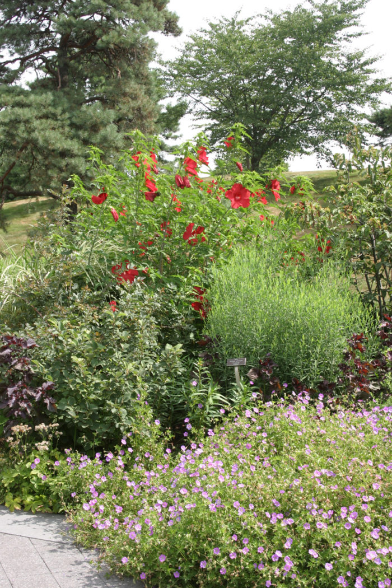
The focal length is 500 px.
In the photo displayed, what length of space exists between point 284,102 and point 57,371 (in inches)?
638

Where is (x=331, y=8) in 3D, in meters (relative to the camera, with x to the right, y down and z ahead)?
(4.53, -9.57, 16.59)

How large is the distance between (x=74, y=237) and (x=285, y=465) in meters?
2.80

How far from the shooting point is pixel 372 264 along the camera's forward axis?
487cm

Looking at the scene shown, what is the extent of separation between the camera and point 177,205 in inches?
158

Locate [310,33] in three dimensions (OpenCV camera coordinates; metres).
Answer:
(3.86, -8.78, 16.69)

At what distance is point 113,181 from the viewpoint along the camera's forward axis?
4191 mm

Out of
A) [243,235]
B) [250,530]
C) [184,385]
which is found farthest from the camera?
[243,235]

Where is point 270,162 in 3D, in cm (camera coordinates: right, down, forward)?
(299, -525, 1980)

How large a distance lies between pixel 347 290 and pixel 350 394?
1.01 metres

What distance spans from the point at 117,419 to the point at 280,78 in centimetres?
1710

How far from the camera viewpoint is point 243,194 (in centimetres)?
380

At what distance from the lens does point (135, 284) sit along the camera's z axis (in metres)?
3.58

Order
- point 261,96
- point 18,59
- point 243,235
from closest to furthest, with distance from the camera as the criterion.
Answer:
point 243,235, point 18,59, point 261,96

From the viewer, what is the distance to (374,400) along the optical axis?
312cm

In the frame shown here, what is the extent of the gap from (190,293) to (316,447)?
1.75 m

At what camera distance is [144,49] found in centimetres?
1295

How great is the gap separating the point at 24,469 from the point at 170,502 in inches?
39.5

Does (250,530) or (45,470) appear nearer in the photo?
(250,530)

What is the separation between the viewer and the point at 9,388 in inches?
110

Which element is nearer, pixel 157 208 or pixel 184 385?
pixel 184 385

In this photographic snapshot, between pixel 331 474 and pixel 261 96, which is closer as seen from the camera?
pixel 331 474

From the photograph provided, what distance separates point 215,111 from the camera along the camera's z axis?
18438 mm
